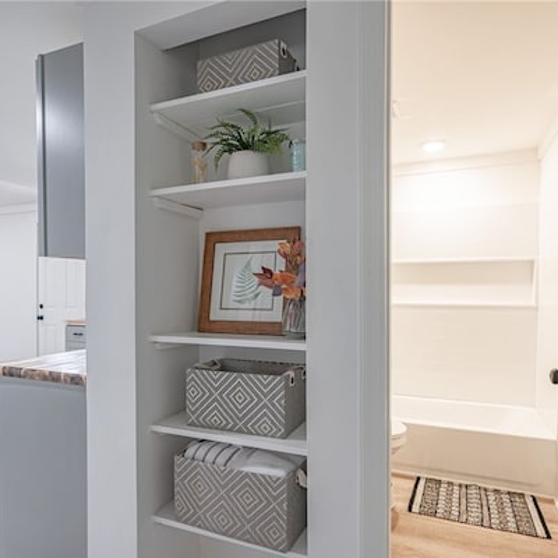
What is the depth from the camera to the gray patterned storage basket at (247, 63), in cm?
136.9
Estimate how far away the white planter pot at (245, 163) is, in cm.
137.5
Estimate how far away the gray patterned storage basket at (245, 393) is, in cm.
133.1
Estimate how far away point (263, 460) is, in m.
1.344
